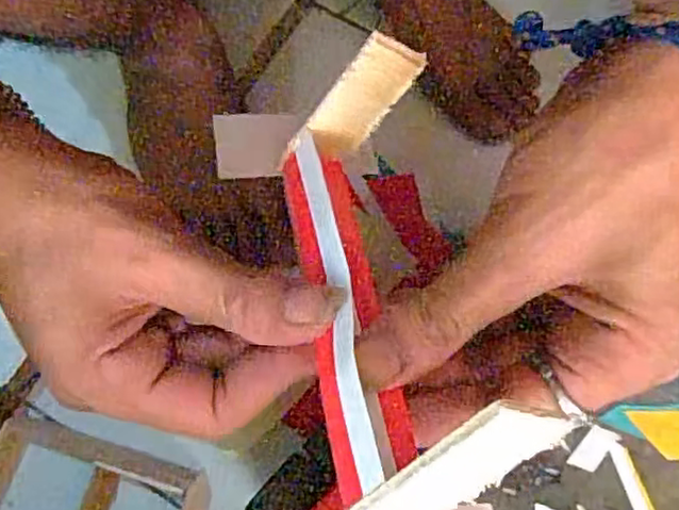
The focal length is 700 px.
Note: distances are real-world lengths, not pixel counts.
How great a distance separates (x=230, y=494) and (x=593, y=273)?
0.364 m

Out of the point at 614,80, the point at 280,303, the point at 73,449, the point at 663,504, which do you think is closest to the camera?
the point at 614,80

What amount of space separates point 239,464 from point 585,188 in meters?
0.368

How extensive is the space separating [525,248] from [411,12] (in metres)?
0.419

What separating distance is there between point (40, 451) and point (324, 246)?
35.1cm

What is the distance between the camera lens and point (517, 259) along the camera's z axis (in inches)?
7.70

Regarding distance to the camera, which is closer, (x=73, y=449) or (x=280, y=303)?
(x=280, y=303)

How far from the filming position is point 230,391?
0.729 feet

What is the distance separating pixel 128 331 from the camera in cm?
21.8

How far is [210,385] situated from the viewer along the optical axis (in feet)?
0.728

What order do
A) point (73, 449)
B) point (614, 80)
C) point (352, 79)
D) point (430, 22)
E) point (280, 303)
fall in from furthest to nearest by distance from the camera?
point (430, 22)
point (73, 449)
point (352, 79)
point (280, 303)
point (614, 80)

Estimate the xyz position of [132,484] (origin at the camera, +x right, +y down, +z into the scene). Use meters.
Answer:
(-0.142, 0.158, 0.478)

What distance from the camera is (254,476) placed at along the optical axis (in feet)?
1.607

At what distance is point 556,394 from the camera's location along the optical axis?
7.86 inches

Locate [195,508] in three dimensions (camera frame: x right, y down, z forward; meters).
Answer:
(-0.099, 0.173, 0.478)

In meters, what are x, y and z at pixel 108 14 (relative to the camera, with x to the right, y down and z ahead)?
(-0.116, -0.121, 0.349)

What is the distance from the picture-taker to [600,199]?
0.610 ft

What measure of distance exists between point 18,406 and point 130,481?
0.095 meters

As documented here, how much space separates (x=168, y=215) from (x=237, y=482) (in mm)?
313

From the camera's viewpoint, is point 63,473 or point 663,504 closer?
point 663,504

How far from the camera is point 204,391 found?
0.721 ft

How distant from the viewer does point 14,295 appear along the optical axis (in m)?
0.215

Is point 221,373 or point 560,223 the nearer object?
point 560,223
